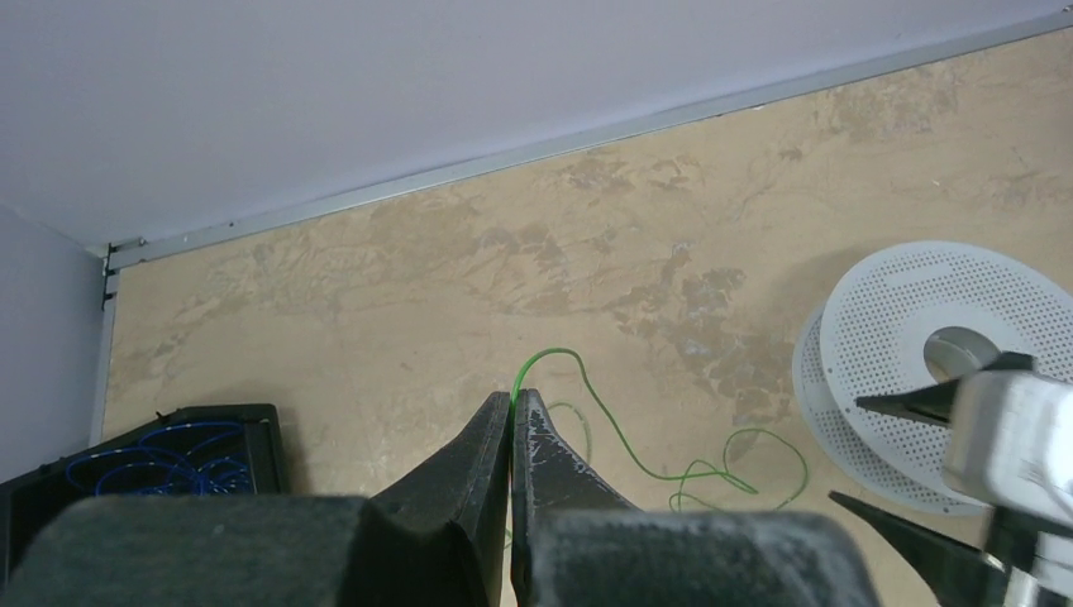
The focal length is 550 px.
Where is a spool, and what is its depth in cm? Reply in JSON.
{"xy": [936, 304], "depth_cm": 40.3}
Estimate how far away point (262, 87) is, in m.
0.469
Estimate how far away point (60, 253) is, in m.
0.550
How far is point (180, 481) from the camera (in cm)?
43.5
